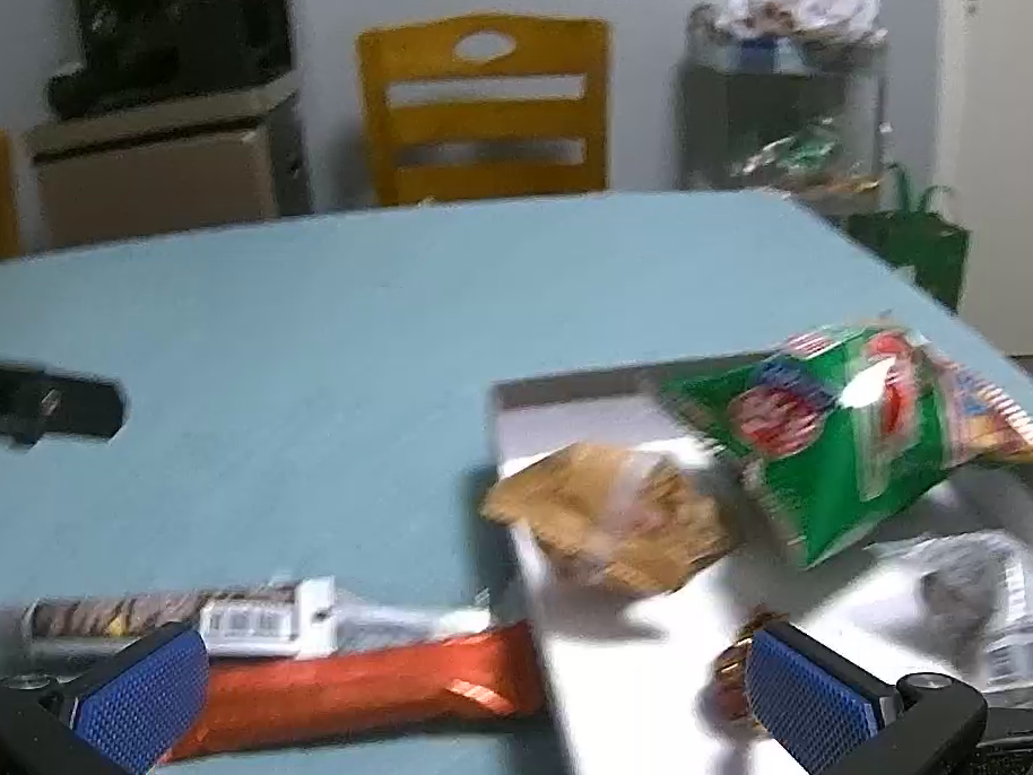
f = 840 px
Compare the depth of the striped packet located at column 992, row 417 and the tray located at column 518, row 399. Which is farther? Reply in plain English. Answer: In terms of distance to the camera, between the striped packet located at column 992, row 417 and the tray located at column 518, row 399 the larger belongs to the tray.
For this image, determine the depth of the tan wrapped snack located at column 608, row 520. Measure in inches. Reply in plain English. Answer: The estimated depth of the tan wrapped snack located at column 608, row 520 from the camera is 10 in.
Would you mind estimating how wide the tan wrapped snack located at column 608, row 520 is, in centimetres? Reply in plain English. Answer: The estimated width of the tan wrapped snack located at column 608, row 520 is 6 cm.
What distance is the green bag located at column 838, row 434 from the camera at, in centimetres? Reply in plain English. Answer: The camera sees the green bag located at column 838, row 434 at a depth of 25 cm.
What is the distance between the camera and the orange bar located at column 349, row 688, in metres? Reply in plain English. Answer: The orange bar located at column 349, row 688 lies at roughly 0.23 m from the camera.
